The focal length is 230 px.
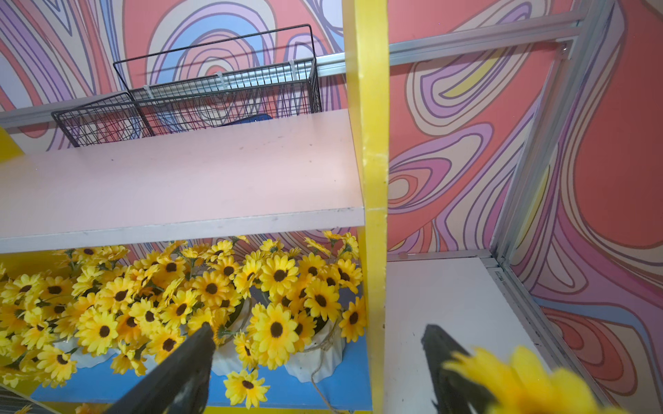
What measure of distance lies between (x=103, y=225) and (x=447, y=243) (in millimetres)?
690

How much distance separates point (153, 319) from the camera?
249 millimetres

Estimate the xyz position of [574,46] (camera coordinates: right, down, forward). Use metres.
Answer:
(0.400, -0.234, 0.364)

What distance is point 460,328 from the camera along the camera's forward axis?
46.5cm

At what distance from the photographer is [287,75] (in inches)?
16.00

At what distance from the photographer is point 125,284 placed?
0.861 ft

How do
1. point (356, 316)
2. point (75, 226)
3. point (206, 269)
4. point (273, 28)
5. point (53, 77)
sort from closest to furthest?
point (75, 226)
point (356, 316)
point (206, 269)
point (273, 28)
point (53, 77)

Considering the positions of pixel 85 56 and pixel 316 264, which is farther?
pixel 85 56

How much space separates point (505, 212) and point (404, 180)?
0.255 metres

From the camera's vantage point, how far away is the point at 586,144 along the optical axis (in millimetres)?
382

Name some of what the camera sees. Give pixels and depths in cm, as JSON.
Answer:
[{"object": "yellow side panel", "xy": [370, 179], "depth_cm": 11.3}]

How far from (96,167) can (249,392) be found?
0.872ft

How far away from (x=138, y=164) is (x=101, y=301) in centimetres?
14.7

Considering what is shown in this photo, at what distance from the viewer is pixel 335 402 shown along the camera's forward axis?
0.282 meters

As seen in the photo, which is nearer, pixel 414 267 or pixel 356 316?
pixel 356 316

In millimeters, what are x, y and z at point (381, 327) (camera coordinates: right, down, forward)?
(47, 87, 179)

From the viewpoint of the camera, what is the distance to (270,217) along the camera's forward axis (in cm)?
12.9

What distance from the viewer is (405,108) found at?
0.469 meters
